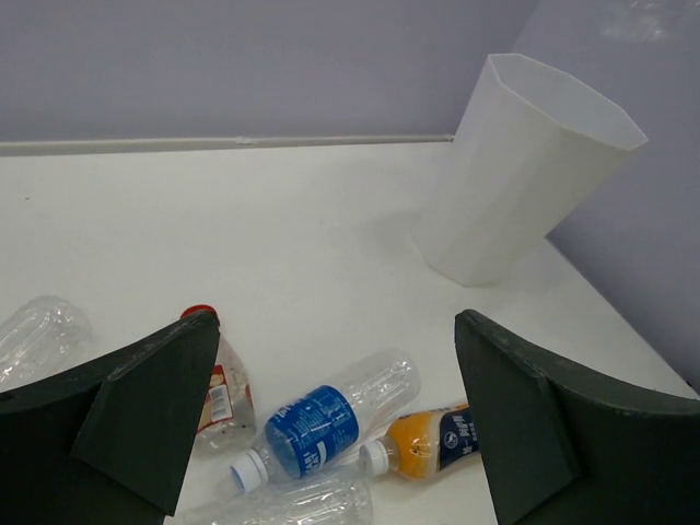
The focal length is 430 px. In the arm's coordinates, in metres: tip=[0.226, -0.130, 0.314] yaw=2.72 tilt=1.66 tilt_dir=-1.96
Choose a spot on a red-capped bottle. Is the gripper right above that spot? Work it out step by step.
Red-capped bottle: pixel (220, 399)
Going straight down, the gripper lands: below the picture
Error right in the picture ≈ -0.035 m
Error up in the picture ≈ 0.091 m
Picture right, in the arm's axes = (cos(yaw), sin(yaw)) = (cos(2.72), sin(2.72)) = (-0.912, 0.409)
Picture up, in the arm's axes = (-sin(yaw), cos(yaw)) = (-0.409, -0.912)
Move = error right · picture right + error up · picture up = -0.035 · (-0.912, 0.409) + 0.091 · (-0.409, -0.912) = (-0.005, -0.097) m
Goal = tip + move = (0.226, -0.130) + (-0.005, -0.097) = (0.221, -0.227) m
Distance to move = √((-0.005)² + (-0.097)²) = 0.097 m
Lined up (within 0.02 m)? 0.097 ≥ 0.02, so no
